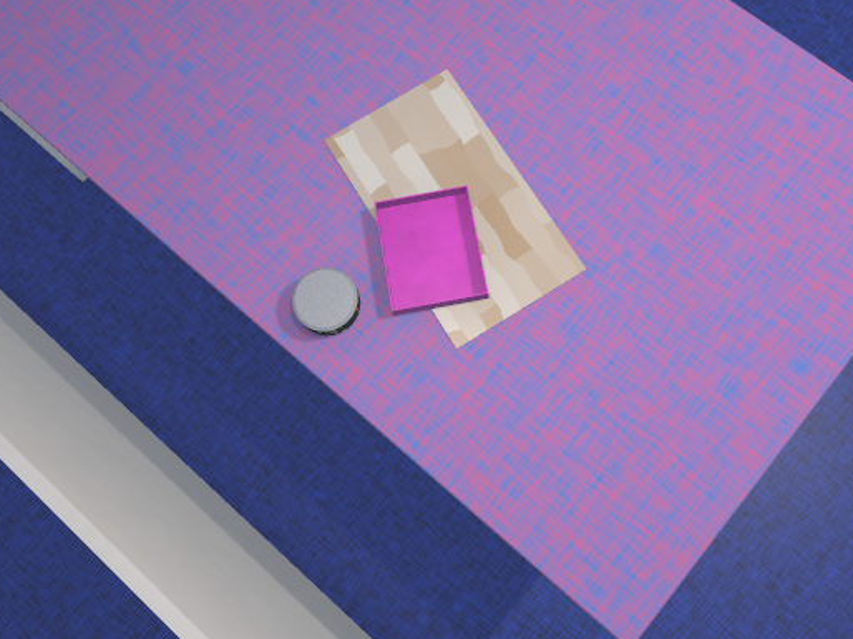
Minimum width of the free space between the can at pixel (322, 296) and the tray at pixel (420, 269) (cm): 4
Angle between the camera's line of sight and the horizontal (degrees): 76
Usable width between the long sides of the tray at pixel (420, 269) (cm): 12
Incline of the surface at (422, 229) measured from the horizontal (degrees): 0
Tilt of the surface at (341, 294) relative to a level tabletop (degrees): 0
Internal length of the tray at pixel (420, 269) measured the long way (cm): 15
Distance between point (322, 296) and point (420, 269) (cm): 13
